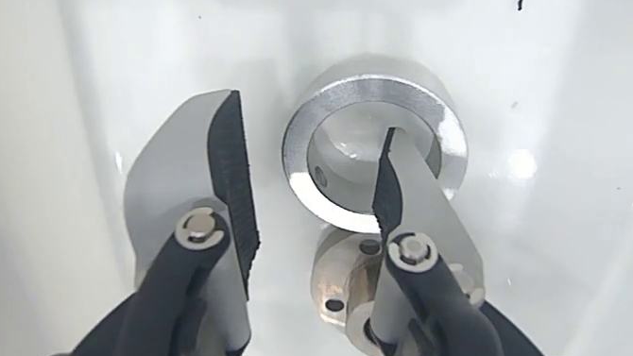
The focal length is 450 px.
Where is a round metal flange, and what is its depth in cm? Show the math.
Position in the image: (347, 111)
Opposite edges: (290, 183), (449, 101)
Size in pixels = √((449 − 290)² + (183 − 101)²) = 179 px
Physical size ≈ 4.9 cm
Depth = focal length × physical size / size in pixels = 450 × 4.9 / 179 = 12.3 cm
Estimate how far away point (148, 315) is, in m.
0.075
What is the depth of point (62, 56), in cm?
13.6
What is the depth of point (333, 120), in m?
0.131
